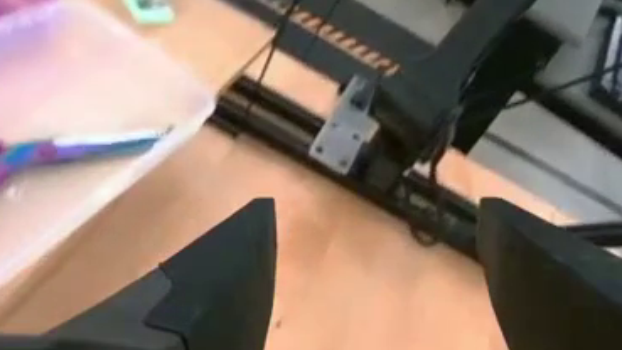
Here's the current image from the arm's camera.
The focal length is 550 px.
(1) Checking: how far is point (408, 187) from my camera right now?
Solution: Roughly 25.1 in.
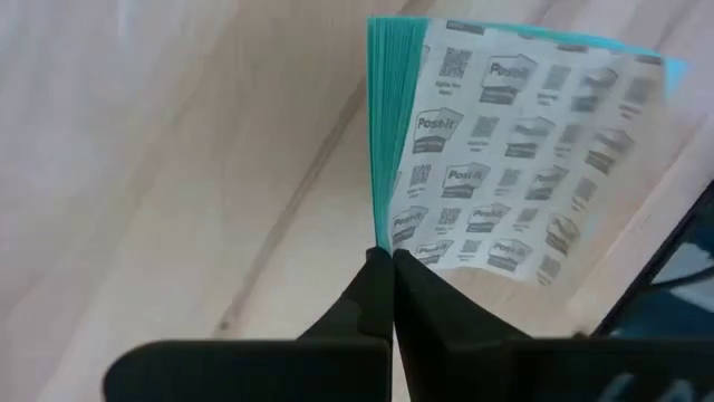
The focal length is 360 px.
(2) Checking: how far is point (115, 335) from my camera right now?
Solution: Roughly 5.4 in.
